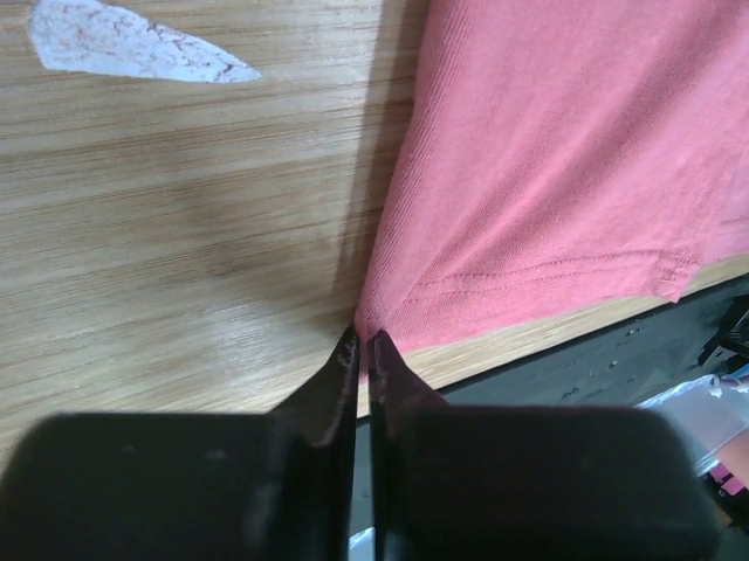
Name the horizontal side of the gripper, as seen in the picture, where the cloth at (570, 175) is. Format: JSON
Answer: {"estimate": "right"}
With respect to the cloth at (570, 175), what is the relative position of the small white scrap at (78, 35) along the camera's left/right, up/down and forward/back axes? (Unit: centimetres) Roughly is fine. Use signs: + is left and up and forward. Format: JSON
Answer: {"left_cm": 11, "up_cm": 1, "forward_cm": -7}
